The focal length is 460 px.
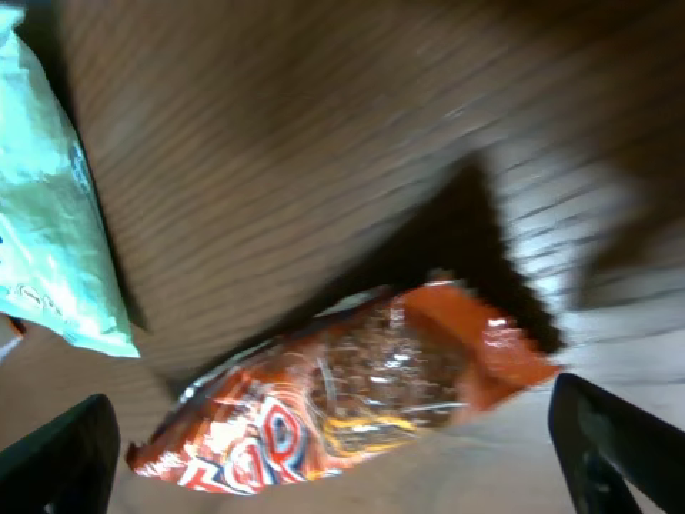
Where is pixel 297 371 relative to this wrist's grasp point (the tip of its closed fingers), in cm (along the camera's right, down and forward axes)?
(-0.8, -0.2, 3.5)

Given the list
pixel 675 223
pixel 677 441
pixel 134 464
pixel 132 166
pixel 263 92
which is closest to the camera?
pixel 677 441

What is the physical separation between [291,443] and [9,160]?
0.403 ft

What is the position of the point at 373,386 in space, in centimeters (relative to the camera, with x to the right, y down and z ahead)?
(0.7, 3.1, 11.3)

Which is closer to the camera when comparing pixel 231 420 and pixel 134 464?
pixel 231 420

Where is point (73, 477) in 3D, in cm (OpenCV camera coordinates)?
(-4.7, 3.9, 7.9)

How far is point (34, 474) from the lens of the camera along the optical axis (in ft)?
0.223

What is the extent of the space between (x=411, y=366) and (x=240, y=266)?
0.066 meters

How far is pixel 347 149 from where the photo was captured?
0.111m

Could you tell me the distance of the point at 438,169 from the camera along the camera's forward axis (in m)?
0.105

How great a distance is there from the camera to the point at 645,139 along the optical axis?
8.8 centimetres

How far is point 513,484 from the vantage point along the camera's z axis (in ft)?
0.474

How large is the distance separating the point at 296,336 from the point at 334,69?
0.247ft

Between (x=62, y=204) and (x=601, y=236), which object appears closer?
(x=601, y=236)

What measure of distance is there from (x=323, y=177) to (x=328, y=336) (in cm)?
4.0

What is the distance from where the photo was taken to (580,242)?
0.101m

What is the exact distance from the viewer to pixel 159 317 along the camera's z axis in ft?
0.590

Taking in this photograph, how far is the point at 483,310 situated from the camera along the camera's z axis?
0.102 metres

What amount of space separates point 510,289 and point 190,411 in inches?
5.02

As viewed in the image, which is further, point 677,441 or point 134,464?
point 134,464

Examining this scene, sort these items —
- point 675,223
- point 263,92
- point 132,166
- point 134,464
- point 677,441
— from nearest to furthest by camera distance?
point 677,441
point 675,223
point 263,92
point 132,166
point 134,464

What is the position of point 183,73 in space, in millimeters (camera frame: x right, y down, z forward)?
(-42, -48, 119)

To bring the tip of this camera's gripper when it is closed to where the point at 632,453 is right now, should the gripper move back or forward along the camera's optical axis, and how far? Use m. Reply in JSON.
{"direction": "back", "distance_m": 0.023}

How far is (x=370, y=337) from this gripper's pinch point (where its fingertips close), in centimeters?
2.3

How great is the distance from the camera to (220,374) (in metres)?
0.169

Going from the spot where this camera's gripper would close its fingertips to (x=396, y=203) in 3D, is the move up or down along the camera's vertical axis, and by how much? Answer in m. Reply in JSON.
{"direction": "up", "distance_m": 0.047}

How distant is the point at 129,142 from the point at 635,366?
0.150 meters
